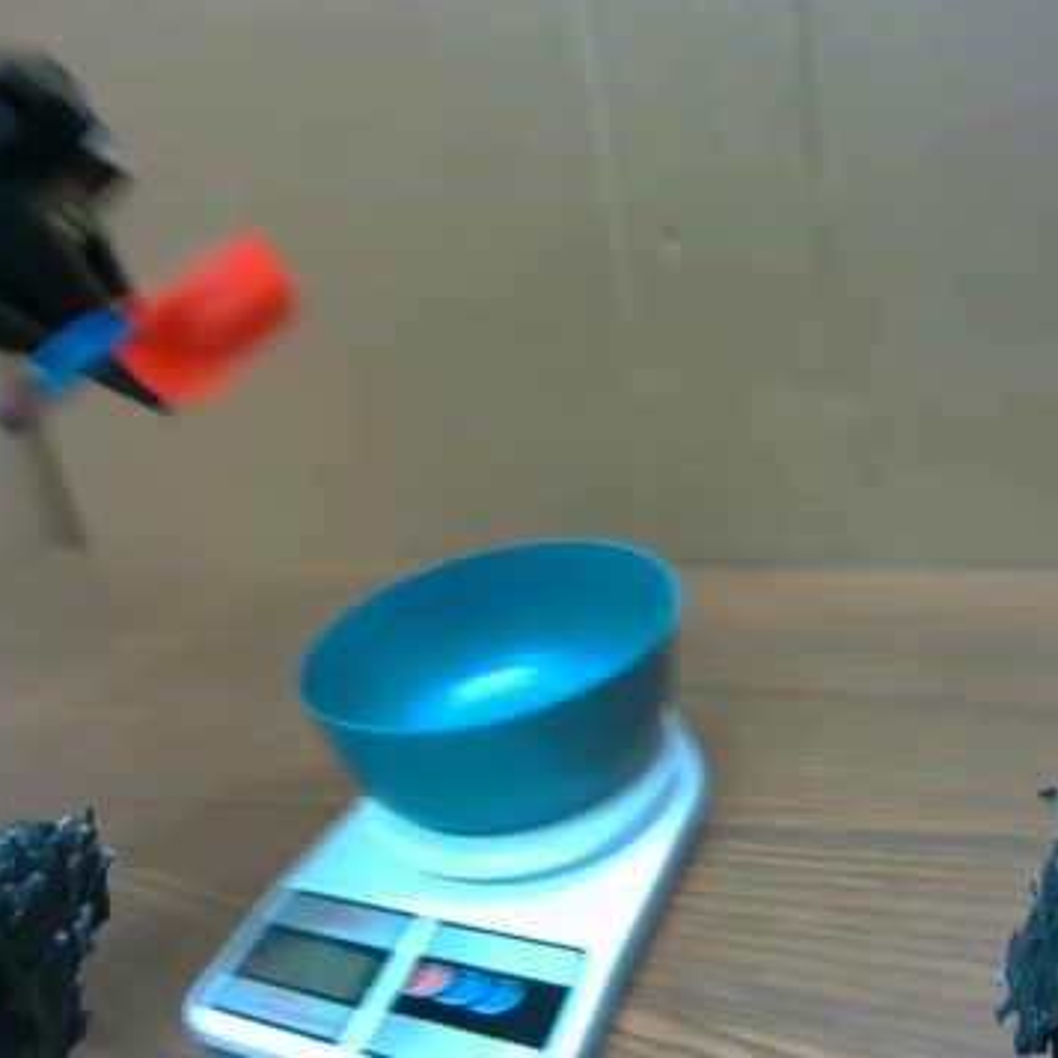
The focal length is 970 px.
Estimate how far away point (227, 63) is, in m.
0.726
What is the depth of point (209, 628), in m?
0.752
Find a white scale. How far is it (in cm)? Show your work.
Location: (438, 943)
Edges: (185, 1009), (677, 869)
Apparent span = sqrt((677 - 185)**2 + (1009 - 869)**2) = 512 px
Real span ~ 19.0 cm
Distance from the camera = focal length * real span / apparent span = 970 * 19.0 / 512 = 36.0 cm
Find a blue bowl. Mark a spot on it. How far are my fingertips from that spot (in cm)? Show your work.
Where the fingertips would meet: pixel (575, 873), depth ~ 9.5 cm
Blue bowl: pixel (488, 673), depth ~ 48.3 cm
Forward = object depth - fingertip depth = 48.3 - 9.5 = 38.8 cm
Right of the fingertips ~ -4.4 cm
Down from the fingertips ~ 4.2 cm
Straight-line distance = sqrt(forward**2 + right**2 + down**2) = sqrt(38.8**2 + (-4.4)**2 + 4.2**2) = 39.3 cm
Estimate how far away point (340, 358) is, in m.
0.775
